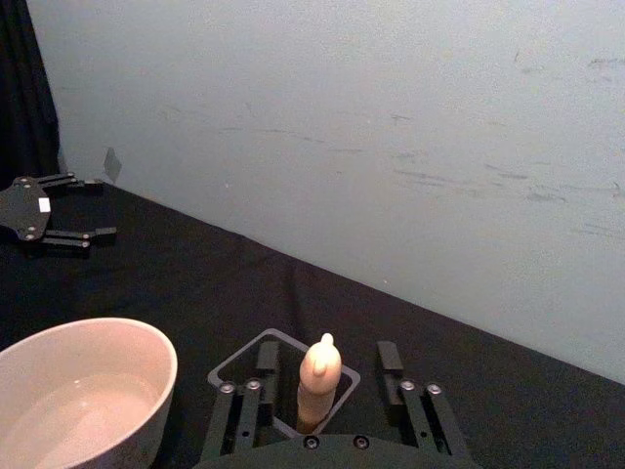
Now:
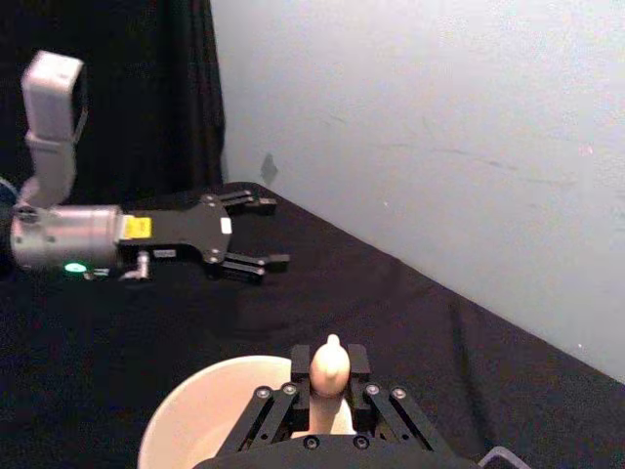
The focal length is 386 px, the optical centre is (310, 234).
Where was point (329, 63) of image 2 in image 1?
[159, 53]
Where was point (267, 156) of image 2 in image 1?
[108, 151]
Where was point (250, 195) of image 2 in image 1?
[74, 177]
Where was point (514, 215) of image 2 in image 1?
[327, 181]
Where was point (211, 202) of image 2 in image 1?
[26, 184]
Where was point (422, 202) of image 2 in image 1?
[256, 180]
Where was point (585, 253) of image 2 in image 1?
[378, 205]
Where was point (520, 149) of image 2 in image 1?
[323, 125]
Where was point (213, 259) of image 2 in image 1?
[29, 236]
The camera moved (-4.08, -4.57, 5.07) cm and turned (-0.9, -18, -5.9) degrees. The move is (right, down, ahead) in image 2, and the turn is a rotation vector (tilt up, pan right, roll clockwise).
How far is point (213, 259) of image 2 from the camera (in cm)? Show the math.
In image 1: (29, 236)
Lens distortion: small
Without the rotation = (29, 236) rotated by (0.9, 18, 5.9) degrees = (185, 211)
Shift in y = 211 - 259 = -48 px
Pixels from centre = 211 - 234 = -23 px
Depth = (focal length * move down - pixels from centre * move ahead) / shift = (386 * (-4.57) - (-23) * 5.07) / (-48) = (-1764.02 - (-116.61)) / (-48) = -1647.41 / (-48) = 34.3 cm
